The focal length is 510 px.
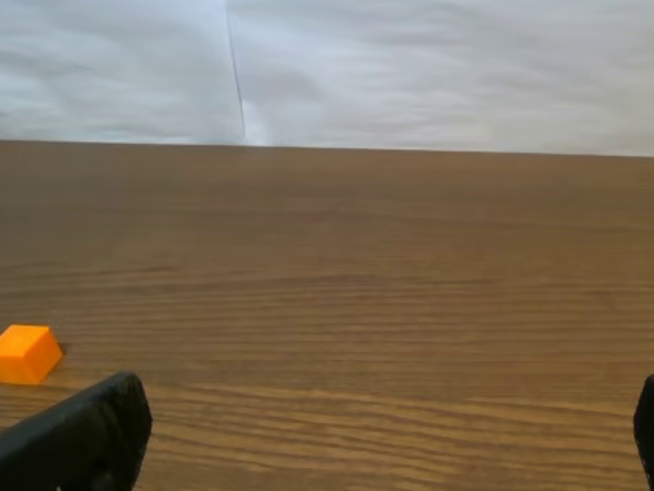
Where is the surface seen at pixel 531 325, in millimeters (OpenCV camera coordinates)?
(148, 58, 349)

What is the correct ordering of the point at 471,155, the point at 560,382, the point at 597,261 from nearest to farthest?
the point at 560,382 < the point at 597,261 < the point at 471,155

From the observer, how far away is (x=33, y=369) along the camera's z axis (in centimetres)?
34.0

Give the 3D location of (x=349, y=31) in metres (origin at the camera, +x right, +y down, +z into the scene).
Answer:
(0.026, -0.234, 0.553)

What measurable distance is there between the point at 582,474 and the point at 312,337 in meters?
0.188

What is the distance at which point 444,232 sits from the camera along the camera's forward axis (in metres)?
0.458

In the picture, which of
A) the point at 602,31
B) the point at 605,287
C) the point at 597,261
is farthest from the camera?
the point at 602,31

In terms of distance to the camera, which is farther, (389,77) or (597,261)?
(389,77)

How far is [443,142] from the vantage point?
0.602 meters

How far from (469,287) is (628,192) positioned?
24.5cm

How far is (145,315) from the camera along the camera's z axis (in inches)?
15.51

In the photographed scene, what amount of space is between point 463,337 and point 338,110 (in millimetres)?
355

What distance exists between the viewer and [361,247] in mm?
447

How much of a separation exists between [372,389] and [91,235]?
0.321 m

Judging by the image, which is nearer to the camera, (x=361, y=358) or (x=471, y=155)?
(x=361, y=358)

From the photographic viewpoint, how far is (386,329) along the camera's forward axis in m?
0.358

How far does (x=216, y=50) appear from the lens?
1.955 ft

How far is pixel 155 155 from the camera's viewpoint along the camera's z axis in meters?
0.647

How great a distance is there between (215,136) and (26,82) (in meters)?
0.237

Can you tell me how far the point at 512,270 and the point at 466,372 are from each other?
0.122 m

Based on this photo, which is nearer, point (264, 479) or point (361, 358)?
point (264, 479)

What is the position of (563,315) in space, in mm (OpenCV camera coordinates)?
(175, 52, 353)

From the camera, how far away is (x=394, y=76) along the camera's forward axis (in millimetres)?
570
